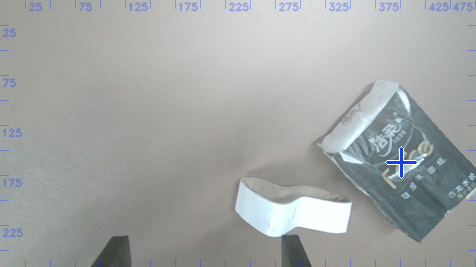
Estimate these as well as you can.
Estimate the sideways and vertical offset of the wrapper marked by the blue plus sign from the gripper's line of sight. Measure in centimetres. Translate 9.9 centimetres to the right and 3.3 centimetres up.
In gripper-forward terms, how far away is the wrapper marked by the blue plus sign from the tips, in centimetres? Roughly 2.7 centimetres ahead of the tips.
